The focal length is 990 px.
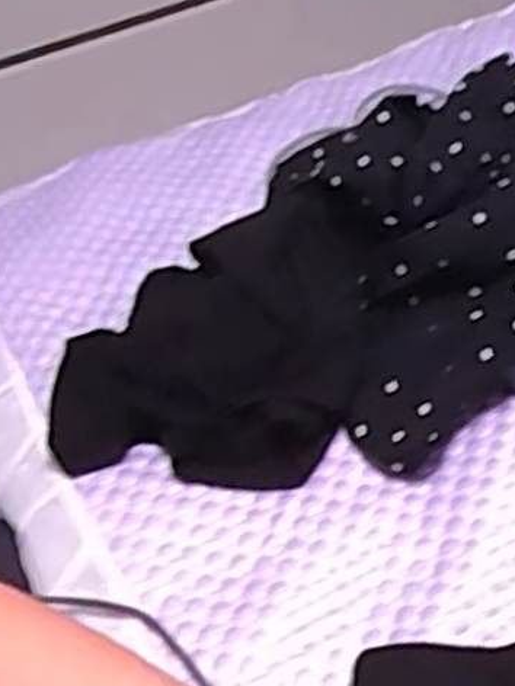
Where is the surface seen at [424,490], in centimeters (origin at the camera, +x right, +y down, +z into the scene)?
(11.6, 10.3, 68.4)

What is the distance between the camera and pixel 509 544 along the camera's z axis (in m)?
0.647

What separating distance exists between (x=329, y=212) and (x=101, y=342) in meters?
0.197

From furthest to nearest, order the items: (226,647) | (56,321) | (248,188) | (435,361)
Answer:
(248,188), (56,321), (435,361), (226,647)

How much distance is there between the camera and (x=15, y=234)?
3.091ft

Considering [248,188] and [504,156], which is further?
[248,188]

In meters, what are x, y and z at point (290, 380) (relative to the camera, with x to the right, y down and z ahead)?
(0.023, 0.026, 0.694)

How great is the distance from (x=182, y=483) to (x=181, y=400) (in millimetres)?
58

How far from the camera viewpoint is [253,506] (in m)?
0.685

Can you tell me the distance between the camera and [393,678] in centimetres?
58.2

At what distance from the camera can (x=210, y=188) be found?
93.5 centimetres

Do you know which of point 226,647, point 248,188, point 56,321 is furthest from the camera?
point 248,188

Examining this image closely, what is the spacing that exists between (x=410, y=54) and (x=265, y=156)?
0.216 m

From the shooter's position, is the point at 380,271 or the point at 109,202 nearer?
the point at 380,271

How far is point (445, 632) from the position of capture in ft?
1.984

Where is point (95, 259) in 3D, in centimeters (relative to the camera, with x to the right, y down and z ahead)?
(-14.3, -7.5, 89.3)

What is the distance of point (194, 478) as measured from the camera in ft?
2.302

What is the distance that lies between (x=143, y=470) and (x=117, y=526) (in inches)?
1.78

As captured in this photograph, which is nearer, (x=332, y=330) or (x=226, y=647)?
(x=226, y=647)

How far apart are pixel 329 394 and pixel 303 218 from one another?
0.135 meters

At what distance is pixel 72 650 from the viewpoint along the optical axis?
0.372 meters

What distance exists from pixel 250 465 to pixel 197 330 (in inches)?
4.25

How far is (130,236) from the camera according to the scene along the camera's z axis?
0.911 metres
